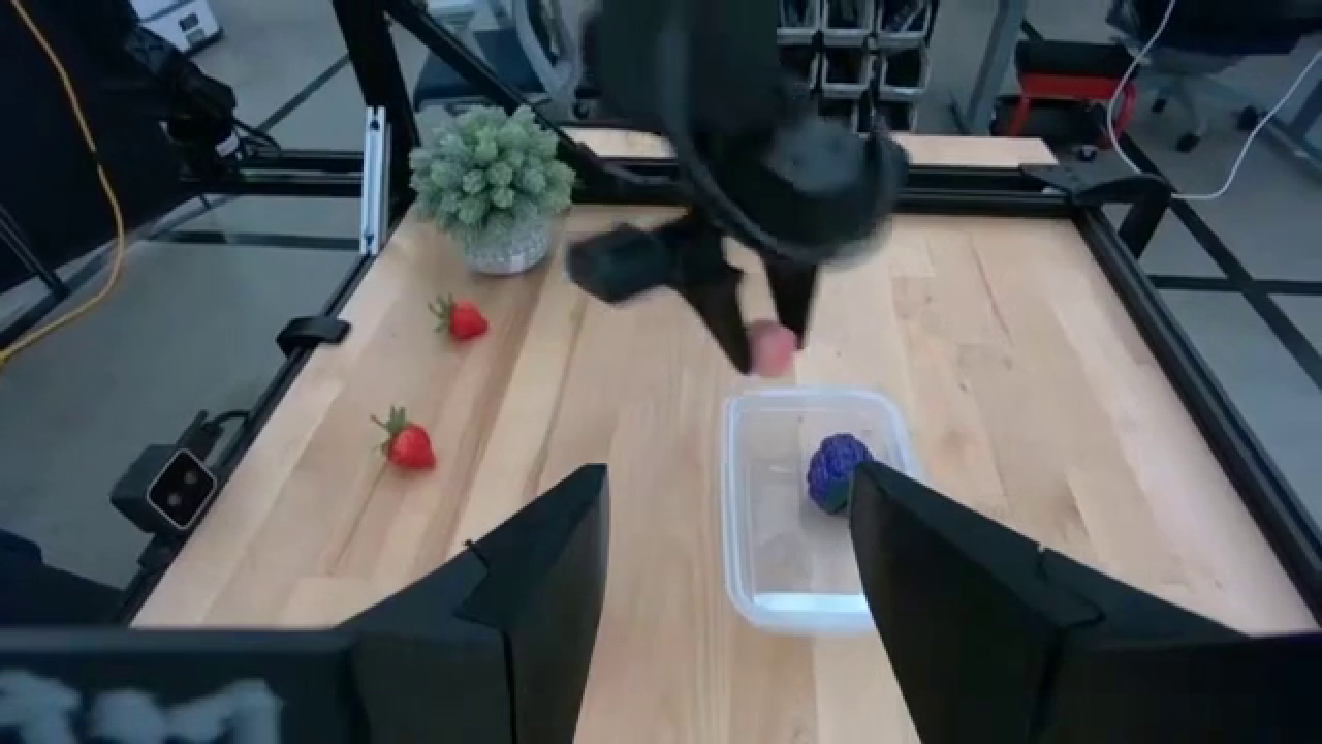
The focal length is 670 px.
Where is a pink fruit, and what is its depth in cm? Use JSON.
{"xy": [773, 342], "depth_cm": 36.7}
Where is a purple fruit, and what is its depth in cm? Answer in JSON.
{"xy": [833, 463], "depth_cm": 43.3}
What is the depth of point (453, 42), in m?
0.64
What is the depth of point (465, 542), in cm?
44.8
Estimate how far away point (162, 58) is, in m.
0.67
